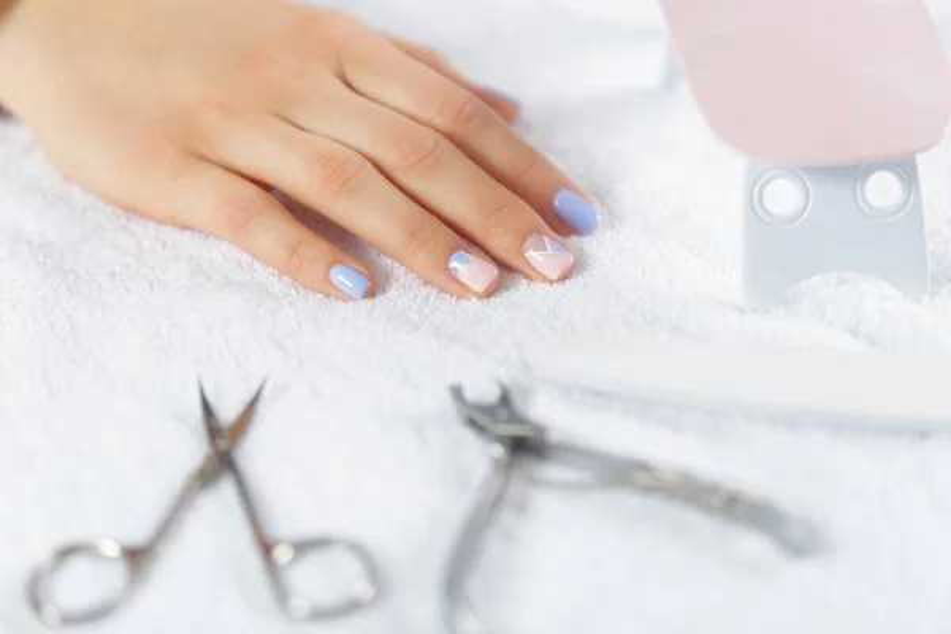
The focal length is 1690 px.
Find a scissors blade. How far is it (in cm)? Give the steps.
Position in the image: (230, 431)
Edges: (202, 484), (265, 379)
Size in the image = sqrt((265 - 202)^2 + (484 - 379)^2) = 122 px
Physical size: about 3.1 cm
Depth = focal length * physical size / size in the image = 1690 * 3.1 / 122 = 42.9 cm
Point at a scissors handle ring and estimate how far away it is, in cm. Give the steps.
Position in the image: (80, 552)
Edges: (32, 607), (143, 550)
Size in the image = sqrt((143 - 32)^2 + (607 - 550)^2) = 125 px
Physical size: about 2.9 cm
Depth = focal length * physical size / size in the image = 1690 * 2.9 / 125 = 39.2 cm
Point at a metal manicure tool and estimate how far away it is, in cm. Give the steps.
Position in the image: (173, 515)
Edges: (34, 572), (363, 547)
Size in the image = sqrt((363 - 34)^2 + (572 - 547)^2) = 330 px
Physical size: about 7.7 cm
Depth = focal length * physical size / size in the image = 1690 * 7.7 / 330 = 39.4 cm
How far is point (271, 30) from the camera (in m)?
0.57
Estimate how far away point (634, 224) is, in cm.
51.5
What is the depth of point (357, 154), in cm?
52.3
